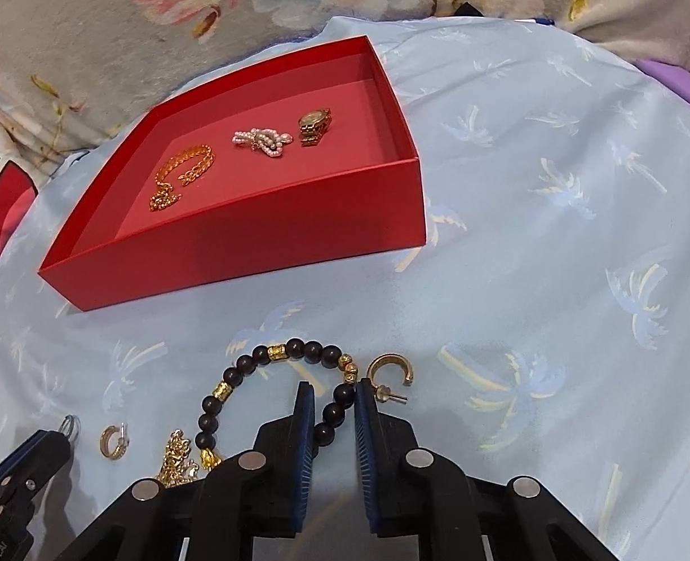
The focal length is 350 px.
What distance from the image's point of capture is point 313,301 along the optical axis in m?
0.160

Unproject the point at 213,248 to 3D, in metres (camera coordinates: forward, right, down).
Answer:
(0.161, -0.063, -0.016)

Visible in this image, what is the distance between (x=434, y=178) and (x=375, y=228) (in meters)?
0.068

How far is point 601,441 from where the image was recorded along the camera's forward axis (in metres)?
0.090

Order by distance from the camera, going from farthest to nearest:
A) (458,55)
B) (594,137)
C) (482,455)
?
(458,55) > (594,137) > (482,455)

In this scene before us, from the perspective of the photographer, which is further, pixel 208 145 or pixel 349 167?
pixel 208 145

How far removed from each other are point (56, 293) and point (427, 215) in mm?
306

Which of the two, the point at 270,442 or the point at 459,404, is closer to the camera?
the point at 270,442

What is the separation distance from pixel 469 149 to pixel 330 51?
0.182 m

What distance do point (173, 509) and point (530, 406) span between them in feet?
0.384

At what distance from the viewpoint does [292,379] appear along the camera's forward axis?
0.137 metres

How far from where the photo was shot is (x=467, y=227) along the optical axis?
0.167 metres

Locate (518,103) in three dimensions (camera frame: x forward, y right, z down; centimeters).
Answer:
(23.6, 14.2, -14.8)

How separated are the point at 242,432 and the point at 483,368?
98mm

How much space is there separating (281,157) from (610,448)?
263 millimetres

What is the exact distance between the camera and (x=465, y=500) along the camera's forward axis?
0.061m

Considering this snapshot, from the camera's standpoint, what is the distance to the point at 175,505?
2.42 inches

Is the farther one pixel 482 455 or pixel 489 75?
pixel 489 75

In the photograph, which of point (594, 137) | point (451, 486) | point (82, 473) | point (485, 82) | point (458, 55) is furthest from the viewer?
point (458, 55)

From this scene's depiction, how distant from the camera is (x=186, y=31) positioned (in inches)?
13.93

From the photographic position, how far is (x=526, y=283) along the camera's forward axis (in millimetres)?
140

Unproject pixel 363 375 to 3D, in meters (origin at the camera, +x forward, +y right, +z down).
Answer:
(0.132, 0.007, 0.036)

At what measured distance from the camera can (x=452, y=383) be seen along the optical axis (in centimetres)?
12.1
